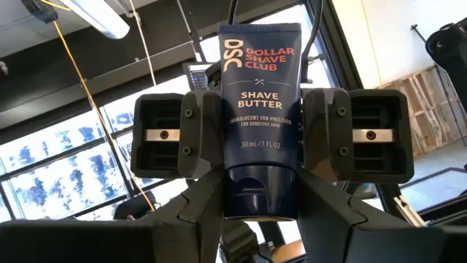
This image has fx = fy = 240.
Prompt: please estimate depth for the dark blue shave butter tube @ (260,47)
Response: around 4.0 in

Prompt: I'm curious how wide the dark blue shave butter tube @ (260,47) is.
Response: around 1.2 in

Prompt: I'd like the real length of the dark blue shave butter tube @ (260,47), please.
Response: around 3.2 in

